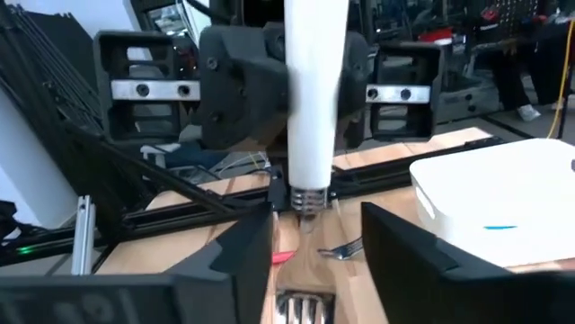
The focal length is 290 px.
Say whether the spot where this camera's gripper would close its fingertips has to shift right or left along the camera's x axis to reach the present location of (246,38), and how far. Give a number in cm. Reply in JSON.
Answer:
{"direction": "left", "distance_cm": 3.0}

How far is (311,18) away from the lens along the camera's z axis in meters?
0.079

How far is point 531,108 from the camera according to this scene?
253.0 centimetres

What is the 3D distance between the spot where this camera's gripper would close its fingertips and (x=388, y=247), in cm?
3.3

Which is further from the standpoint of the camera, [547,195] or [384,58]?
[547,195]

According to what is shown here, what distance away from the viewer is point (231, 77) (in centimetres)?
13.2

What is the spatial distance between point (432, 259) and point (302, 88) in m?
0.056

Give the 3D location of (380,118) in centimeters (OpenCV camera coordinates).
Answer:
(5.4, -2.7, 17.8)

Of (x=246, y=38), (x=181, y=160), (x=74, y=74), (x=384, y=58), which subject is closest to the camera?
(x=246, y=38)

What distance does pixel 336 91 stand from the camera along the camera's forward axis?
0.282 feet

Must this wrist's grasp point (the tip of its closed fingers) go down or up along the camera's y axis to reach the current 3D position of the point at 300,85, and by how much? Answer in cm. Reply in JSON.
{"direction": "up", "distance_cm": 4.1}

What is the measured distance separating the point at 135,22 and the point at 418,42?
12.197ft

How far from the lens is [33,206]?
255.8cm

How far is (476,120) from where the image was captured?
2.743 meters

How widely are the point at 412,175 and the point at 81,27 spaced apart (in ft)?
10.918

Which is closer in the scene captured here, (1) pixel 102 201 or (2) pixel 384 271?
(2) pixel 384 271

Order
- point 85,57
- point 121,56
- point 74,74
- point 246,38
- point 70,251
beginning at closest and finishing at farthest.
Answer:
point 246,38 → point 121,56 → point 70,251 → point 74,74 → point 85,57

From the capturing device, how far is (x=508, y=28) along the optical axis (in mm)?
1782

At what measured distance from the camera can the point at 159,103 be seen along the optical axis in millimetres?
157

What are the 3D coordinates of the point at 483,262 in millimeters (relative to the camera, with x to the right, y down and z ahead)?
(42, 22, 63)

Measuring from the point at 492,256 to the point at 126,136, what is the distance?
1.188 feet

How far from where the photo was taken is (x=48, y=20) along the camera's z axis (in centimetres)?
232.5

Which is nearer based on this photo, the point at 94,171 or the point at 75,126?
the point at 75,126

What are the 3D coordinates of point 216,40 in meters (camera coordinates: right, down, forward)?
(-0.033, -0.054, 0.128)

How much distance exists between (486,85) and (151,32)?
3624 mm

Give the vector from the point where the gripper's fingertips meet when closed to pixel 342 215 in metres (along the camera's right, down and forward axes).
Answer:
(0.071, 0.068, 0.363)

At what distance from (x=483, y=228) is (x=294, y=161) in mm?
286
